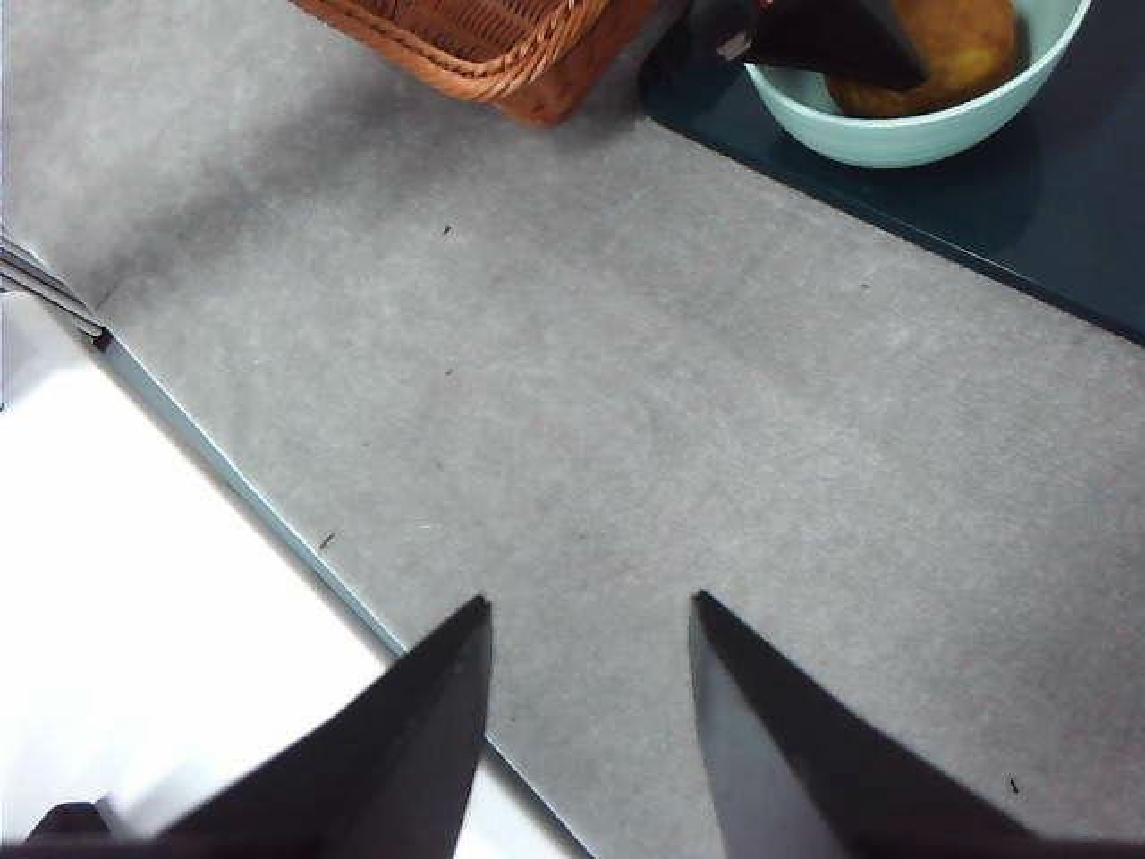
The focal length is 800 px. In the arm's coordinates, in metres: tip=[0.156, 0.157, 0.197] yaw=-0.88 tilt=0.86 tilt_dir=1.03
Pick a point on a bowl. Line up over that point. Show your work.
Bowl: at (927, 144)
Spot straight below the gripper: (768, 720)
Gap right in the picture ≈ 0.078 m
Gap up in the picture ≈ 0.185 m
Picture right, in the arm's axes = (cos(yaw), sin(yaw)) = (cos(-0.88), sin(-0.88)) = (0.637, -0.771)
Picture up, in the arm's axes = (-sin(yaw), cos(yaw)) = (0.771, 0.637)
Move = gap right * picture right + gap up * picture up = 0.078 * (0.637, -0.771) + 0.185 * (0.771, 0.637) = (0.192, 0.058) m
Goal = tip + move = (0.156, 0.157) + (0.192, 0.058) = (0.348, 0.215) m
Length of the move = sqrt(0.192^2 + 0.058^2) = 0.201 m
Lined up before moving (within 0.02 m)? 0.201 >= 0.02, so no
